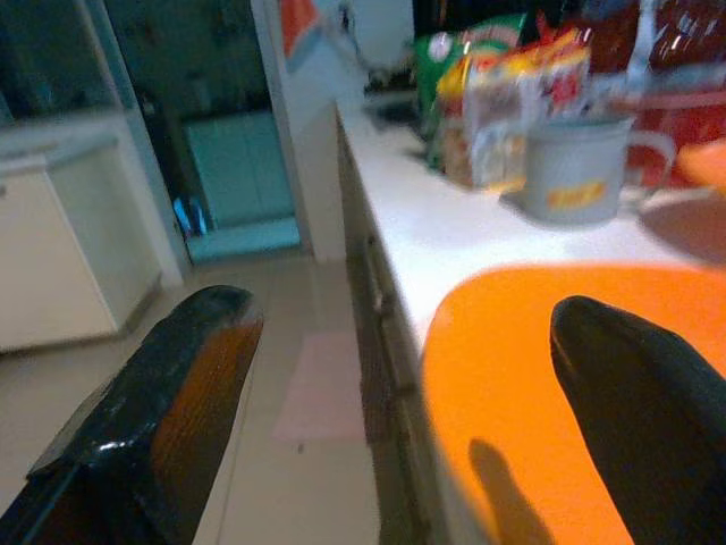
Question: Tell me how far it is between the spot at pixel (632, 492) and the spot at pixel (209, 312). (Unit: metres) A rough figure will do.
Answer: 0.08 m

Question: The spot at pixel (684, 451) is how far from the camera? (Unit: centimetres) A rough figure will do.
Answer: 6 cm

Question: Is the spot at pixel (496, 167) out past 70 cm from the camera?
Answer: no

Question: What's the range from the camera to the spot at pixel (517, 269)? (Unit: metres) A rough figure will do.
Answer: 0.29 m

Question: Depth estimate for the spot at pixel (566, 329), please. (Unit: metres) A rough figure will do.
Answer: 0.10 m

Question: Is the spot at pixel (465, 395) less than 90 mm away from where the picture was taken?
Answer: no

